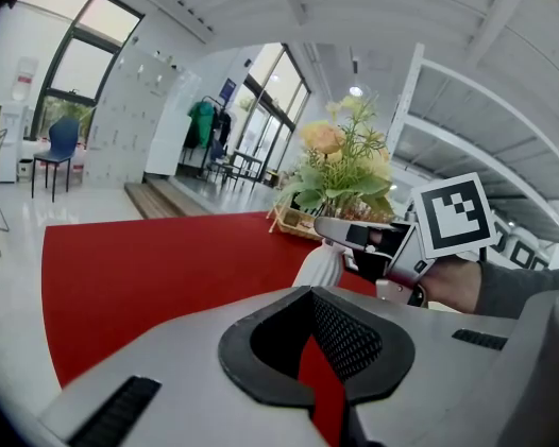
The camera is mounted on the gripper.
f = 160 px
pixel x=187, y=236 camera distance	0.333 meters
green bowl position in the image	Not found
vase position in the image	x=318, y=267
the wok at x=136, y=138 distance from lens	Wok not visible
